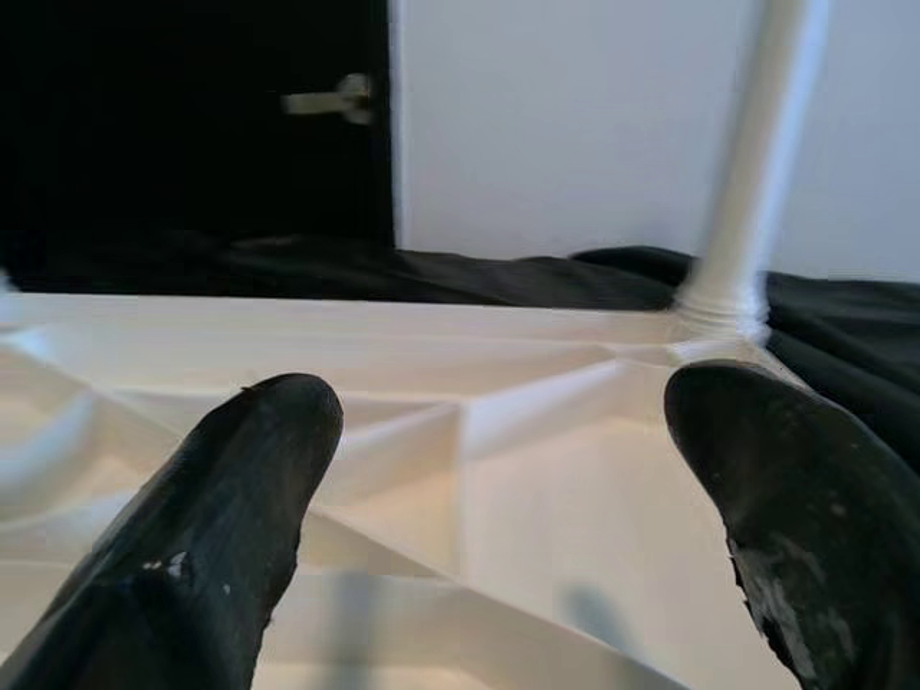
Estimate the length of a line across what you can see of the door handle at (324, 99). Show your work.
Physical size ≈ 12.2 cm
Edge pixels: (281, 99), (370, 99)
Size in pixels = 370 − 281 = 89 px
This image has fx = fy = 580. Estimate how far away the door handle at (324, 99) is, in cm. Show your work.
Depth = focal length × physical size ÷ size in pixels = 580 × 12.2 ÷ 89 = 79.5 cm
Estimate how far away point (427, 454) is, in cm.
23.3
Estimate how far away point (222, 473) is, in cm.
6.6
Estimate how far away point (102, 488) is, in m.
0.22
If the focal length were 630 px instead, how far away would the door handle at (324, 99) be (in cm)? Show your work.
Depth = focal length × physical size ÷ size in pixels = 630 × 12.2 ÷ 89 = 86.4 cm
